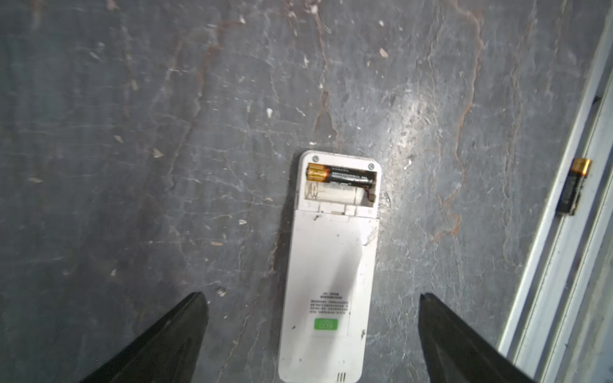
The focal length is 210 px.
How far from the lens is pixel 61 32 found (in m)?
0.130

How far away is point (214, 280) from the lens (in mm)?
144

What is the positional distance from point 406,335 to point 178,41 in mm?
247

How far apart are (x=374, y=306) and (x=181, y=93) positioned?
19.0cm

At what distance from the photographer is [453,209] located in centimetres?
15.9

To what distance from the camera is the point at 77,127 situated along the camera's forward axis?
5.21 inches

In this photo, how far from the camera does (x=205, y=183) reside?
0.461 feet

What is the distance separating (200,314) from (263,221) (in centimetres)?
6.3

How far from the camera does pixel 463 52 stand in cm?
15.6

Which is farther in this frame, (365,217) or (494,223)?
(494,223)

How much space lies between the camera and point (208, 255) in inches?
5.62

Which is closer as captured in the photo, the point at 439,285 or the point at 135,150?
the point at 135,150

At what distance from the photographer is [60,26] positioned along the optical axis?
130 millimetres

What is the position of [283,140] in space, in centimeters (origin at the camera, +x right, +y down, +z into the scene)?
(-1.8, -2.8, 14.5)

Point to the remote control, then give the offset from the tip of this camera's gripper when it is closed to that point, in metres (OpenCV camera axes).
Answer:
(328, 265), offset (0.012, -0.004, 0.040)

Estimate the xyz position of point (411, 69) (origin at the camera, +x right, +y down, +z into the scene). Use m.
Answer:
(0.072, -0.077, 0.152)

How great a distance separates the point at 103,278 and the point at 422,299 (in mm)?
186
